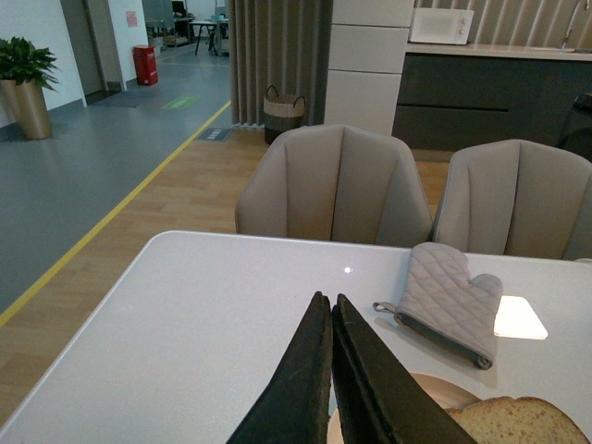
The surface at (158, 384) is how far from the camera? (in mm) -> 479 mm
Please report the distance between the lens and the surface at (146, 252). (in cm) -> 73.6 cm
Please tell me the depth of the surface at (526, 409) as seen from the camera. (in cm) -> 38.9 cm
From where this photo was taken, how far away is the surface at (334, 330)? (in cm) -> 8.5 cm
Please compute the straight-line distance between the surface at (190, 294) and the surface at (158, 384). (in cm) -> 17.7 cm
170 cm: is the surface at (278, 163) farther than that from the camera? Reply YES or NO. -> NO
